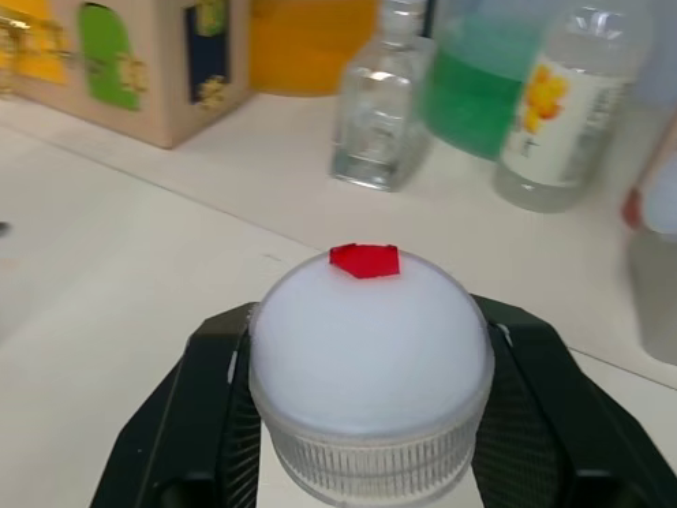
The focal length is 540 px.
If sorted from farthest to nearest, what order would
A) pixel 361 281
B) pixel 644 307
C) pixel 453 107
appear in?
1. pixel 453 107
2. pixel 644 307
3. pixel 361 281

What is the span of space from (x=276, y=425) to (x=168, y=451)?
1.6 centimetres

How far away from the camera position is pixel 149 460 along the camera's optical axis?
0.06 meters

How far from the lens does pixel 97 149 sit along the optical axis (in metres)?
0.40

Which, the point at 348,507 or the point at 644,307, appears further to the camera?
the point at 644,307

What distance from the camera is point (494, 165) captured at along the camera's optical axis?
1.412ft

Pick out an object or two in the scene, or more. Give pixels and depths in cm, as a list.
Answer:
- small white screw cap (370, 359): 7.1 cm

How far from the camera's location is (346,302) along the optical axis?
7.8 centimetres

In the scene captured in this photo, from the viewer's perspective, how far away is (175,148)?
1.341 feet

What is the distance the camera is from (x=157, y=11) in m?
0.35

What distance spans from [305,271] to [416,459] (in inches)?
1.29

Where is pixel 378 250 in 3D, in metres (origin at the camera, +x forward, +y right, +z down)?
(0.085, 0.006, -0.001)

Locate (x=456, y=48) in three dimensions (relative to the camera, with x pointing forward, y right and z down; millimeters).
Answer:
(412, 88, -154)

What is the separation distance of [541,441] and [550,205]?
0.36 meters

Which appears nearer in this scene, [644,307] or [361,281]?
[361,281]

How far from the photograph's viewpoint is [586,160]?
38.4 centimetres

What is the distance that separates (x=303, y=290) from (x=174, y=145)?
0.36 meters

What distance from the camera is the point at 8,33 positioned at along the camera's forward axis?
15.91 inches
